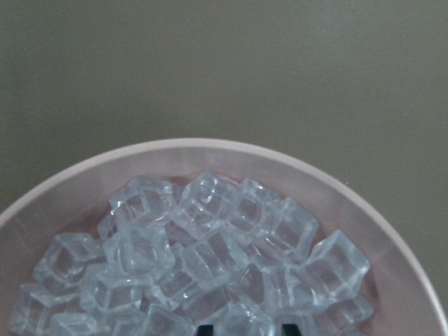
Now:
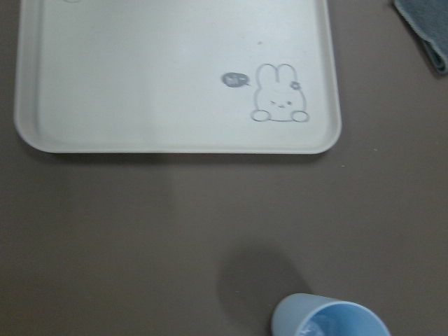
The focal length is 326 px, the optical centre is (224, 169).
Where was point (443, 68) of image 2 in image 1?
out of view
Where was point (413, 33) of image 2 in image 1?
out of view
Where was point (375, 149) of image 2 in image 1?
out of view
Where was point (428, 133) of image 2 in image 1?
out of view
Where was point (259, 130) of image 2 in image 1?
out of view
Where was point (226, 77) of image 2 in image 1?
out of view
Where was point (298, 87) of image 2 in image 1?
out of view
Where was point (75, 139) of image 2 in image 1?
out of view
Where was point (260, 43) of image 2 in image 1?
out of view
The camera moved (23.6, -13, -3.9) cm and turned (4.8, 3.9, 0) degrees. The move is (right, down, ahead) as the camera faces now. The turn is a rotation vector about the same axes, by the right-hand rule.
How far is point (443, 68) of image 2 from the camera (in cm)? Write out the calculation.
Match in image 1: out of view, so can't triangulate
Depth: about 36.5 cm
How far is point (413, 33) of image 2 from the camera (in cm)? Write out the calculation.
Match in image 1: out of view, so can't triangulate
Depth: about 37.3 cm
